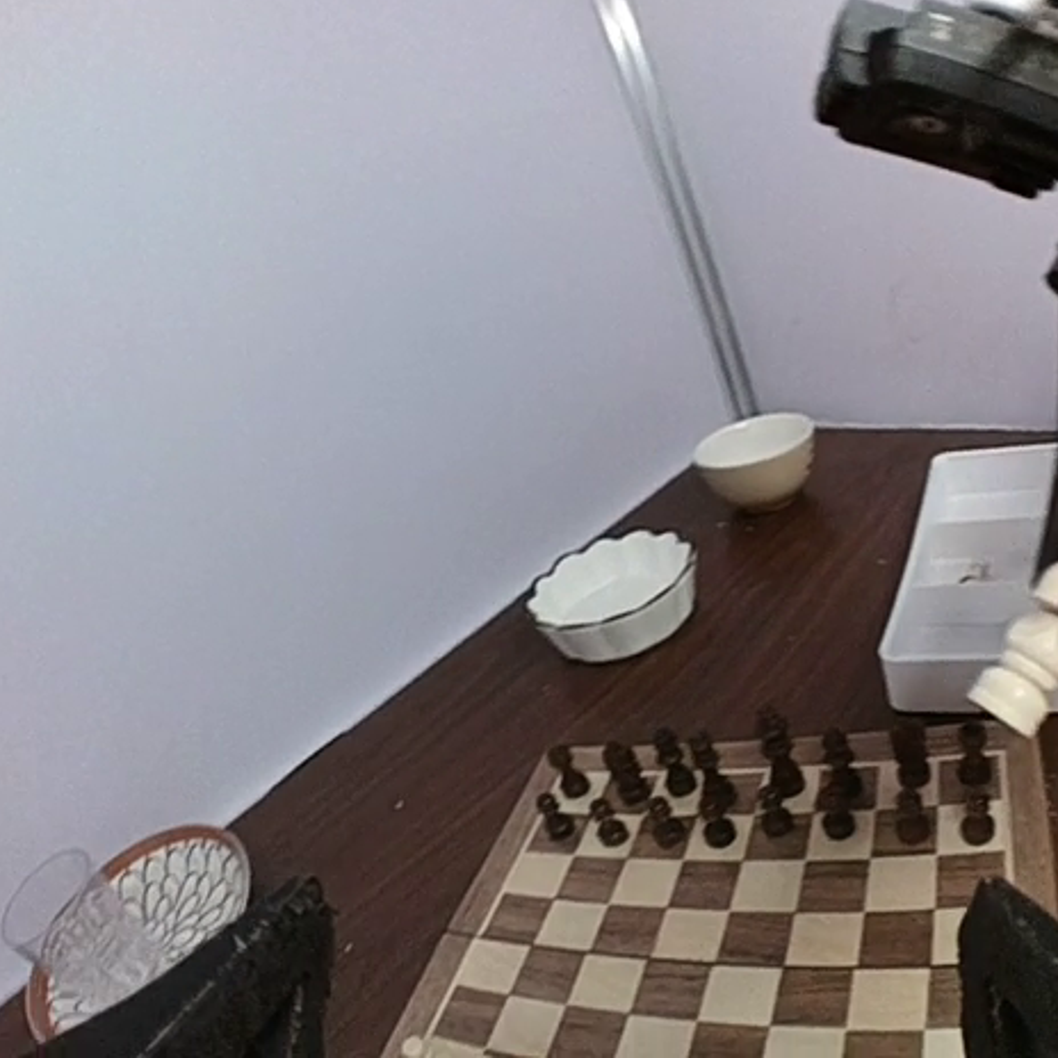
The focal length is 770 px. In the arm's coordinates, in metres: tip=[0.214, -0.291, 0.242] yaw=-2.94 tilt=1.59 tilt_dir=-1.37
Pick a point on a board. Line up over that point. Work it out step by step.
Board: at (799, 945)
Where the gripper would land: below the picture
Gap right in the picture ≈ 0.000 m
Gap up in the picture ≈ 0.132 m
Picture right, in the arm's axes = (cos(yaw), sin(yaw)) = (cos(-2.94), sin(-2.94)) = (-0.980, -0.200)
Picture up, in the arm's axes = (-sin(yaw), cos(yaw)) = (0.200, -0.980)
Move = gap right × picture right + gap up × picture up = 0.000 × (-0.980, -0.200) + 0.132 × (0.200, -0.980) = (0.026, -0.129) m
New position = tip + move = (0.214, -0.291) + (0.026, -0.129) = (0.240, -0.420) m
Distance to move = √(0.026² + (-0.129)²) = 0.132 m
Lined up before moving (within 0.02 m)? 0.132 ≥ 0.02, so no
